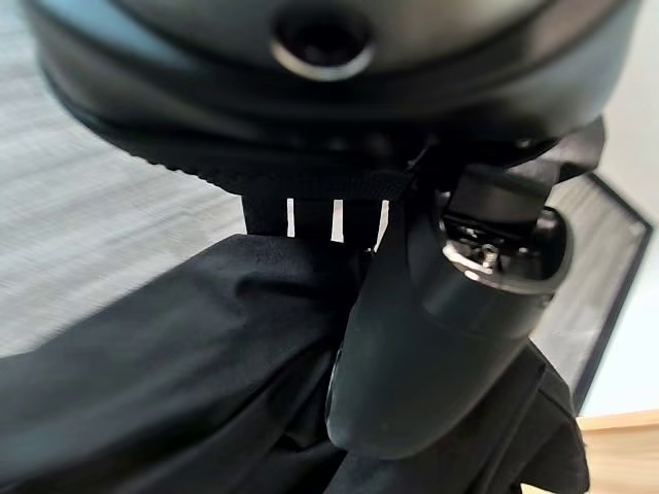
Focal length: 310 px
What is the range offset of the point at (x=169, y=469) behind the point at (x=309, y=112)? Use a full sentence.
The offset in depth of the point at (x=169, y=469) relative to the point at (x=309, y=112) is 36 millimetres.
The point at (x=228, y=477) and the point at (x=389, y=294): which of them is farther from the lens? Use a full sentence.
Given the point at (x=228, y=477) and the point at (x=389, y=294), the farther one from the lens is the point at (x=228, y=477).
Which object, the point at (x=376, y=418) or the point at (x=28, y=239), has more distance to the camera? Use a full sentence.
Between the point at (x=376, y=418) and the point at (x=28, y=239), the more distant from the lens is the point at (x=28, y=239).
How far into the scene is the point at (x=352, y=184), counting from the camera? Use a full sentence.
Measured from the camera, the point at (x=352, y=184) is 60 millimetres away.
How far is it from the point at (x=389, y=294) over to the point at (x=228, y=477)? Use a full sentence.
The distance from the point at (x=389, y=294) to the point at (x=228, y=477) is 70 millimetres.
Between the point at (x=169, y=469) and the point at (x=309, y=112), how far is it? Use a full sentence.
The straight-line distance between the point at (x=309, y=112) and the point at (x=169, y=469) is 91 millimetres.
